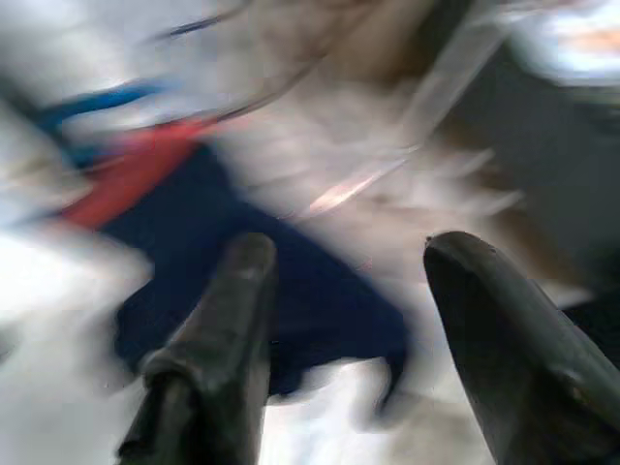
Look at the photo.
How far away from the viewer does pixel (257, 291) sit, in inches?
2.9 in
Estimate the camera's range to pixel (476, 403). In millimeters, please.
77 mm
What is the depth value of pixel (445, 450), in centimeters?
95.6 cm
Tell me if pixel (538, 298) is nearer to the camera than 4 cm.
no
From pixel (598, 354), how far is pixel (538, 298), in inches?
0.5 in
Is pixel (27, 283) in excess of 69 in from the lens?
no
